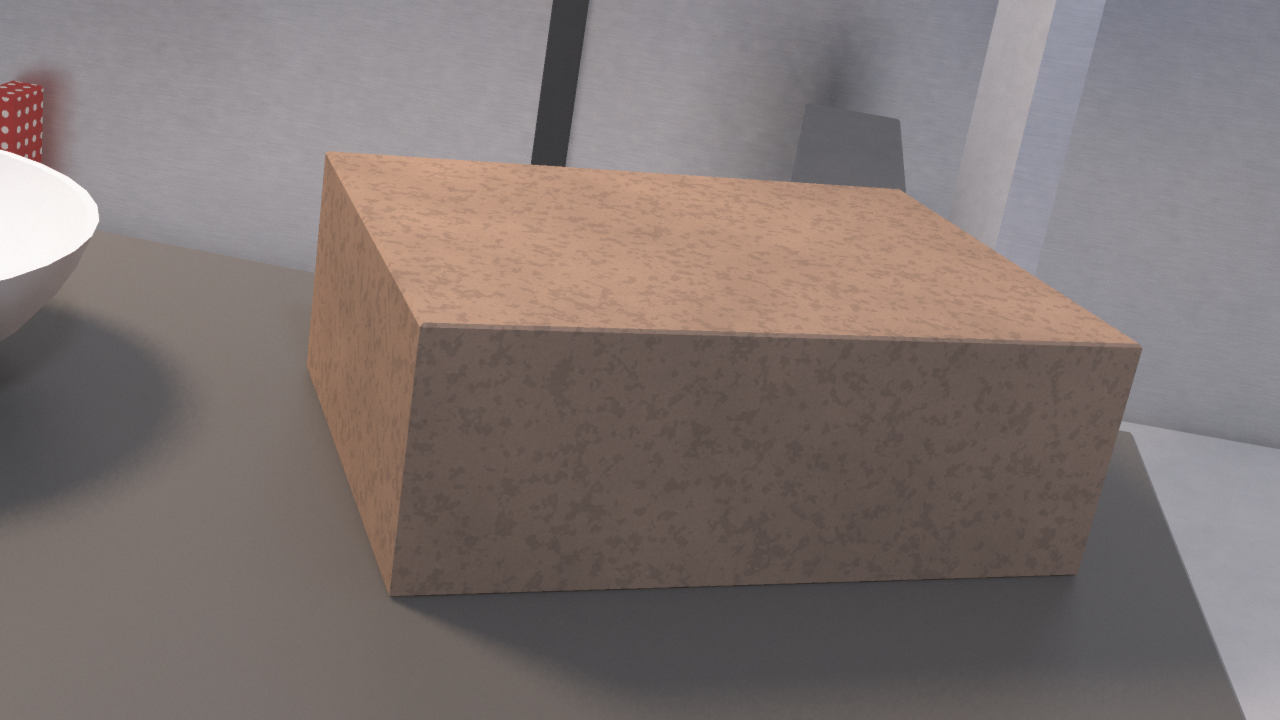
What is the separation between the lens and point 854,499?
402mm

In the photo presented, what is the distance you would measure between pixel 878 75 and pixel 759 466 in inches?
85.81

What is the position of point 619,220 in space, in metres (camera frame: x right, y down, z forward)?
(-0.006, -0.038, 0.443)

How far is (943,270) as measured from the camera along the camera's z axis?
447mm

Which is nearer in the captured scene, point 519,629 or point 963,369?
point 519,629

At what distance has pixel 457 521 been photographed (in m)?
0.367

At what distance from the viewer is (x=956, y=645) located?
391mm

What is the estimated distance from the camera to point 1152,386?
2624mm

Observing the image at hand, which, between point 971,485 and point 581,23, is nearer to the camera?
point 971,485

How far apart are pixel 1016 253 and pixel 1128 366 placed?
988mm

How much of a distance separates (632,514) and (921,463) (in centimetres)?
7.7

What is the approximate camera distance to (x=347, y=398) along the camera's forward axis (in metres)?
0.423

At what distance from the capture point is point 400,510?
0.362 meters

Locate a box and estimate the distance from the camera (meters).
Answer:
[695, 383], 0.373 meters

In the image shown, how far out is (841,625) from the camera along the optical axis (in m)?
0.391

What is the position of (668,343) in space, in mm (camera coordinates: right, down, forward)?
(7, -4, 367)

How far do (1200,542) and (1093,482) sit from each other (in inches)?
76.74

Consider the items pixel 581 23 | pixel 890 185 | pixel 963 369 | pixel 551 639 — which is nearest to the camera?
pixel 551 639
